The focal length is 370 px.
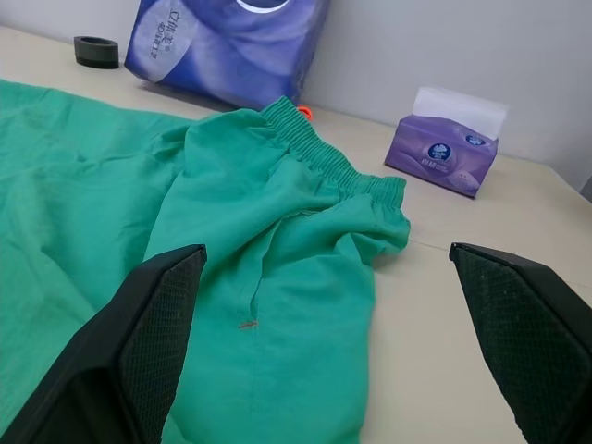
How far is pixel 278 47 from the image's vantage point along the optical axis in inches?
19.72

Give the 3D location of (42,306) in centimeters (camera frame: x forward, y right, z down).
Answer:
(16.0, -11.0, 3.7)

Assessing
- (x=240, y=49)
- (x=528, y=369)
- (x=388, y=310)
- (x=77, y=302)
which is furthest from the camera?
(x=240, y=49)

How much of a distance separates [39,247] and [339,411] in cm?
17.1

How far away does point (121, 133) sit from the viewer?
0.363m

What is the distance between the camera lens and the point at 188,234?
224mm

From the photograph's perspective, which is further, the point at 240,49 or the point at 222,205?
the point at 240,49

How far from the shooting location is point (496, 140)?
18.84 inches

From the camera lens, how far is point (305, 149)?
346mm

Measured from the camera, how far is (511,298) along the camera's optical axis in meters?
0.077

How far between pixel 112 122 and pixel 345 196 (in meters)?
0.256

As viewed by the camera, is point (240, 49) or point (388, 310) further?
point (240, 49)

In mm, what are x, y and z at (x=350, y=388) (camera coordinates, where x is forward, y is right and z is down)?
(175, 28, 80)

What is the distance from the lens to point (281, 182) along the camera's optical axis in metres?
0.295

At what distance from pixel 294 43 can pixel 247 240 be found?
1.205ft

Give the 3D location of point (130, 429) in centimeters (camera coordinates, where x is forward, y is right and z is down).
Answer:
(6.1, -2.7, 3.5)

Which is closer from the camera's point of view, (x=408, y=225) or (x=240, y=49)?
(x=408, y=225)

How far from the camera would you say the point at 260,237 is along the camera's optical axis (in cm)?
24.7

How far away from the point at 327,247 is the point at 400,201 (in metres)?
0.106

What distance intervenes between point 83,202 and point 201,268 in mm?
184

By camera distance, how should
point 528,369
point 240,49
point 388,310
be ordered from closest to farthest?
1. point 528,369
2. point 388,310
3. point 240,49

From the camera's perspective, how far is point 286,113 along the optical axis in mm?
348

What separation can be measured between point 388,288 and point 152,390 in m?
0.210
